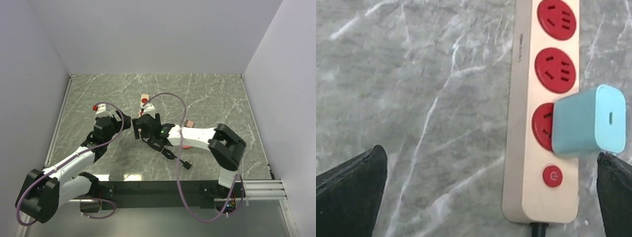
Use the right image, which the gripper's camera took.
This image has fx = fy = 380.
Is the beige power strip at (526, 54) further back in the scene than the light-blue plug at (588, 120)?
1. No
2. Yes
2
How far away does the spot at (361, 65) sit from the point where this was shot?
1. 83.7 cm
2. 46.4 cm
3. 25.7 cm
3
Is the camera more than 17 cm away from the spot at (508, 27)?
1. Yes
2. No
1
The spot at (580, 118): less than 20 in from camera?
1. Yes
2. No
1
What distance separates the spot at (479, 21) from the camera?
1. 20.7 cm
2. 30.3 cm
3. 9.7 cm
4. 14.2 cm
2
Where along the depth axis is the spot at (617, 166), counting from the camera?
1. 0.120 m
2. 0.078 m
1
